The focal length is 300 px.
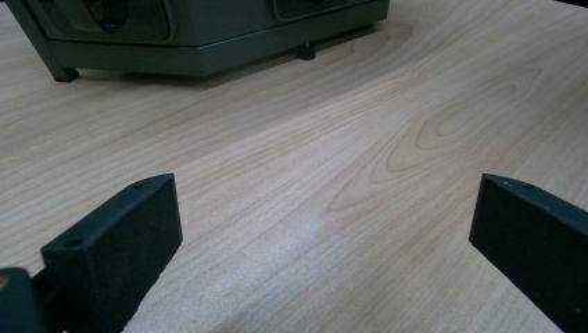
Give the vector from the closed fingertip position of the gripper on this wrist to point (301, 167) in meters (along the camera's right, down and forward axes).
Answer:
(-0.006, -0.006, 0.026)

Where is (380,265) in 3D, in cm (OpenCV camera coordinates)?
(3.1, 3.5, 10.5)

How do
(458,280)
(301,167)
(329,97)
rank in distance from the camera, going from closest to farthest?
(458,280) < (301,167) < (329,97)

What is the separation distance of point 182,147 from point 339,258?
0.297 feet

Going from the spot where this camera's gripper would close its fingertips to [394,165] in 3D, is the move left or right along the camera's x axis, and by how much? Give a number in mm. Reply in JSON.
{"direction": "right", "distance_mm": 37}

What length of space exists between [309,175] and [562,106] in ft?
0.537

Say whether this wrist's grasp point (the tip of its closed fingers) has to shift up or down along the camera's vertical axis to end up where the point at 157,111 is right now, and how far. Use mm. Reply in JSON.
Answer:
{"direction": "up", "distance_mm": 37}

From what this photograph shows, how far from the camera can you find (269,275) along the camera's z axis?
102mm

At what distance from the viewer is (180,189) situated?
0.129m

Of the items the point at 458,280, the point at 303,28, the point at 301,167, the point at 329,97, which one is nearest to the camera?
the point at 458,280

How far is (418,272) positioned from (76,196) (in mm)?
138

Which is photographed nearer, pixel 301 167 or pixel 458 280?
pixel 458 280

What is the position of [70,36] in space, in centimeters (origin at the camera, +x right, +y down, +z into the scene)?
(-12.8, -7.5, 17.2)

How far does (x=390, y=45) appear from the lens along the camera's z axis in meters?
0.240

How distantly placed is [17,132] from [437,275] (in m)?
0.207

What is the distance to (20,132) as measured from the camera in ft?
0.508

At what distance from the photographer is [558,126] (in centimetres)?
16.4

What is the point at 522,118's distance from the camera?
0.168 metres

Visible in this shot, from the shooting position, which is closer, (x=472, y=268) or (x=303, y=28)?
(x=472, y=268)

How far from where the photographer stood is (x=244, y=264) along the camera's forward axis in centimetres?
10.5

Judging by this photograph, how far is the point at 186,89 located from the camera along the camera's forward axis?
188mm

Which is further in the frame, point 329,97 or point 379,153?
point 329,97

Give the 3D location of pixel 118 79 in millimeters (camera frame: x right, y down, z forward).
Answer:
(-115, -57, 198)

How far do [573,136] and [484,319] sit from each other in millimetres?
128

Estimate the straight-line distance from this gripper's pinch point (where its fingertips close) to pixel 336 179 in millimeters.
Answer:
23

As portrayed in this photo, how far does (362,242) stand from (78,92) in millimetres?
191

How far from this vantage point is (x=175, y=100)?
178 millimetres
